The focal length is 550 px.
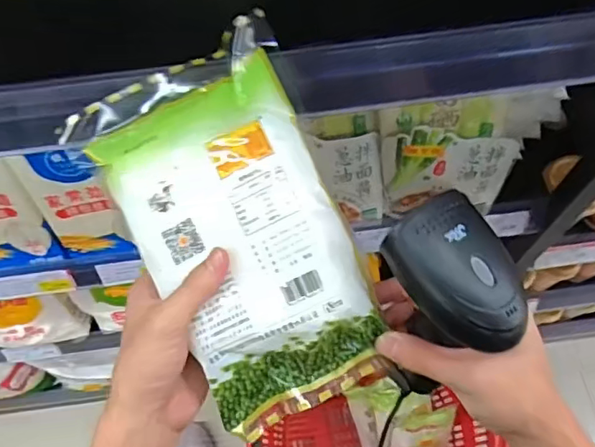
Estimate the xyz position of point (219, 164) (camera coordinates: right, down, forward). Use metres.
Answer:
(-0.050, -0.038, 0.352)

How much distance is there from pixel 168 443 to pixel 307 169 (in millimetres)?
199

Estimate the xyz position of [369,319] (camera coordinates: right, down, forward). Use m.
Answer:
(0.046, 0.060, 0.350)

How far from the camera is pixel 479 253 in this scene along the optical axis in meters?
0.311

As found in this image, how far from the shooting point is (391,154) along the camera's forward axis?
0.612 meters

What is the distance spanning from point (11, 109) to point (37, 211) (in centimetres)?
20.2

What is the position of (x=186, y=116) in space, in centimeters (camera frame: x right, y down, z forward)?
(-7.5, -7.3, 37.2)

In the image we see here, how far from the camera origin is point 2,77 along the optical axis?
1.546 feet

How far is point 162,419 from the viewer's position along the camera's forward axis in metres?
0.356

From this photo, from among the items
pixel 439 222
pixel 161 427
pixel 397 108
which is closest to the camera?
pixel 439 222

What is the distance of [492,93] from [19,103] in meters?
0.422

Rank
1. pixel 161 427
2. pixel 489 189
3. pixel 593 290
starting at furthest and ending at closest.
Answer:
pixel 593 290 → pixel 489 189 → pixel 161 427

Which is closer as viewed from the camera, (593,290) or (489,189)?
(489,189)

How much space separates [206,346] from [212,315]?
2.1 cm

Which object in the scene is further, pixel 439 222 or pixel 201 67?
pixel 201 67

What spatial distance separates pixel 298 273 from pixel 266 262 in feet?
0.070

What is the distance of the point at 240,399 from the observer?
0.366 metres

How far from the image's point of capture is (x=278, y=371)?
1.205ft

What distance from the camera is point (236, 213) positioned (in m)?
0.349

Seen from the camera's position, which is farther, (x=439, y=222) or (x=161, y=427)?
(x=161, y=427)

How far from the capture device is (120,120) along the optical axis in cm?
39.1

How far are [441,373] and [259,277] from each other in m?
0.123

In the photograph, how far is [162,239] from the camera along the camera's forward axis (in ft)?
1.178
